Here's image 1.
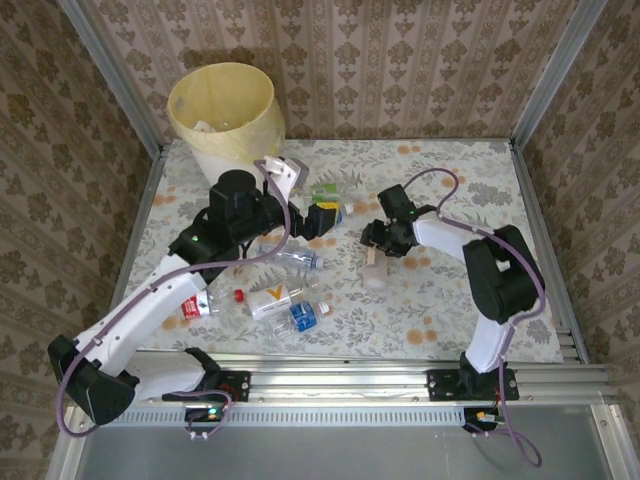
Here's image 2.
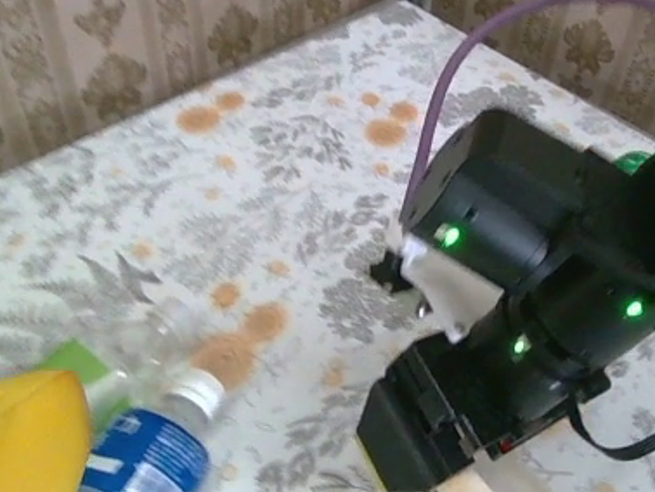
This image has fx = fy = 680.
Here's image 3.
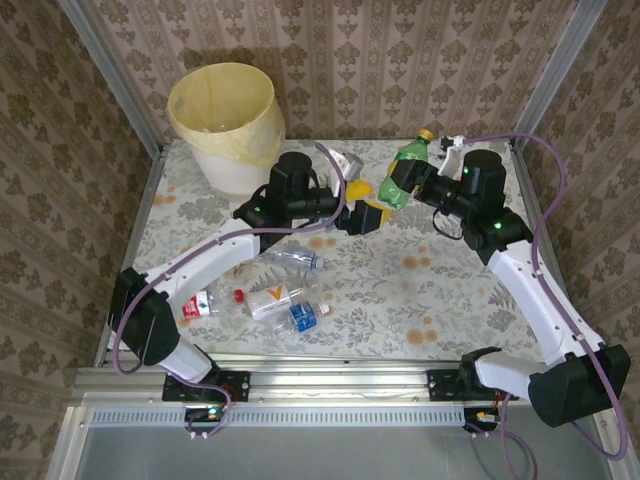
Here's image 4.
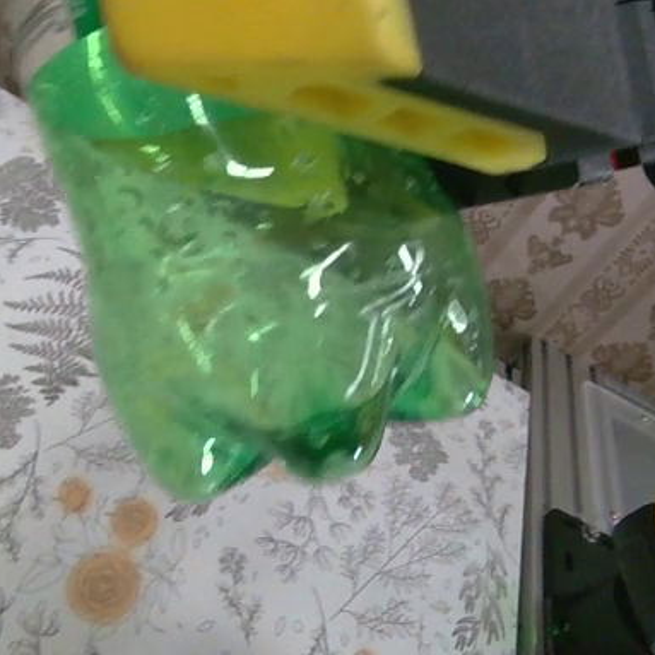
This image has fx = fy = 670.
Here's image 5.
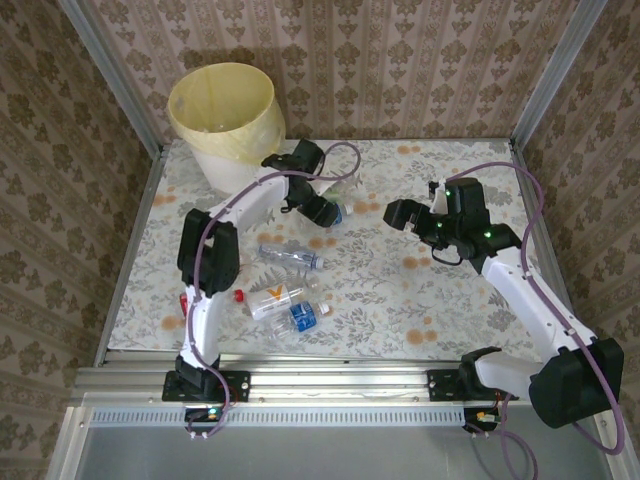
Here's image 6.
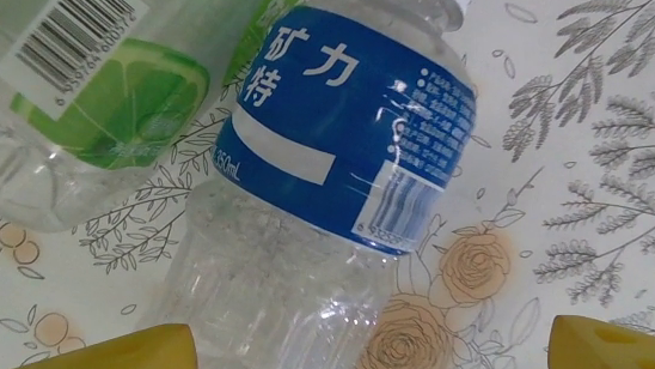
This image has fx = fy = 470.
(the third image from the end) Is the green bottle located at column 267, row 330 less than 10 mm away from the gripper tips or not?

no

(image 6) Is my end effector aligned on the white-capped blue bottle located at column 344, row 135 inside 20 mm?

no

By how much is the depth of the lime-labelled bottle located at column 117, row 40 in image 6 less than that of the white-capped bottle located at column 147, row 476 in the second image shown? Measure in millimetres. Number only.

241

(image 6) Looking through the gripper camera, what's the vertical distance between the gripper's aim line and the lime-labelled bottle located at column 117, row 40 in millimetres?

up: 53

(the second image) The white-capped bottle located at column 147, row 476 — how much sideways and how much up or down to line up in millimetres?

left: 138, down: 231

